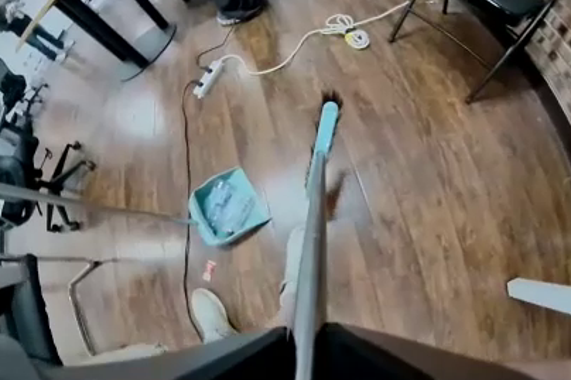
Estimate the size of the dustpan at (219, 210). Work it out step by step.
True size: about 26.1 cm
Endpoints: (195, 225), (254, 190)
Apparent size = sqrt((254 - 195)^2 + (225 - 190)^2) = 69 px
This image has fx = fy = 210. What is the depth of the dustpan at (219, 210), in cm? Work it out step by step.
Depth = focal length * true size / apparent size = 210 * 26.1 / 69 = 79.4 cm
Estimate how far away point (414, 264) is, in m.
0.662
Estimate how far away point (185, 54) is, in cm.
96.8
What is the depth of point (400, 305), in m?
0.652
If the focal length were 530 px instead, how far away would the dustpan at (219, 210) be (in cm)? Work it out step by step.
Depth = focal length * true size / apparent size = 530 * 26.1 / 69 = 200.5 cm
